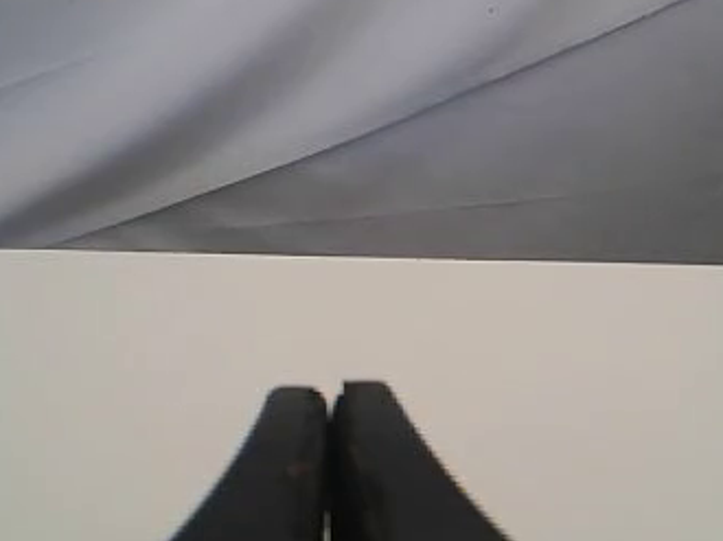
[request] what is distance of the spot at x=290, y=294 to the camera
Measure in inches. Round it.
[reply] Looks like 17 inches.
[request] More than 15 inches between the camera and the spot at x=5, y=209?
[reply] Yes.
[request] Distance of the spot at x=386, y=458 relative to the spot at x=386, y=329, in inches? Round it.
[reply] 12 inches
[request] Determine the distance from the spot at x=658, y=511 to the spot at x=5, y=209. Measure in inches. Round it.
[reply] Just about 22 inches.
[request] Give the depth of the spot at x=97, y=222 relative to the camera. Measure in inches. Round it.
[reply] About 31 inches.
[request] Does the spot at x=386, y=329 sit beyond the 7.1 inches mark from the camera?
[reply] Yes.
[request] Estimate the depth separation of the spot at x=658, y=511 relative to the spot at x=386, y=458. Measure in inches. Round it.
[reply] That's about 9 inches.
